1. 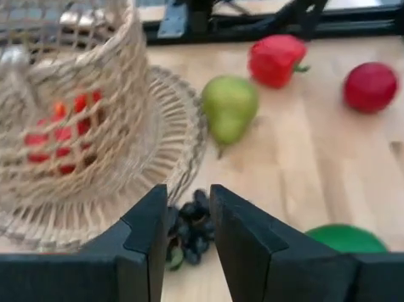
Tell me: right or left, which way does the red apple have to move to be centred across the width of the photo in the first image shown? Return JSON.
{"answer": "left"}
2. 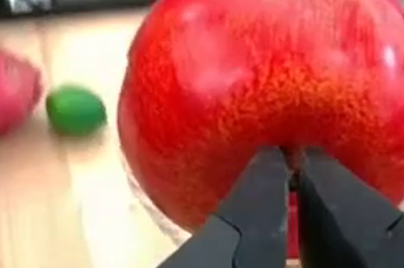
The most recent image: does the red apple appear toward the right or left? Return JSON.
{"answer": "right"}
